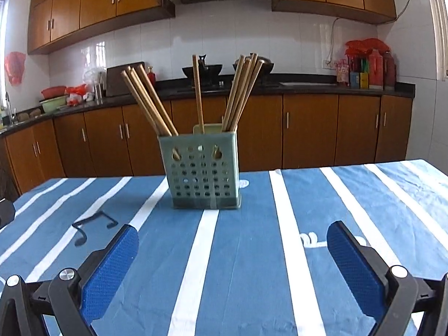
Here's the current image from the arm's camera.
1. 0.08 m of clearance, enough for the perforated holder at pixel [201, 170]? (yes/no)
No
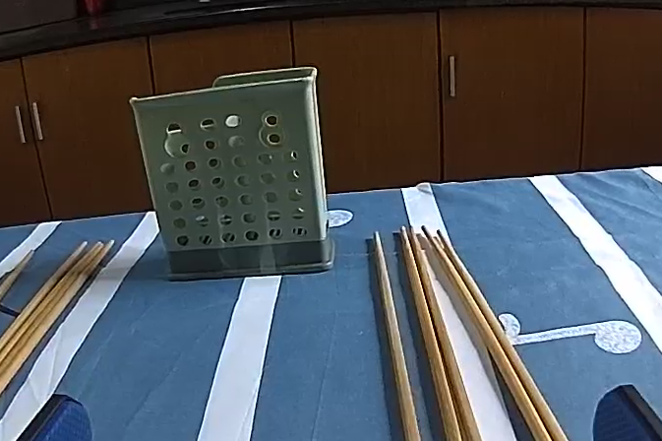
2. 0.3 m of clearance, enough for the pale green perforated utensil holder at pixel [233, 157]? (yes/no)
Yes
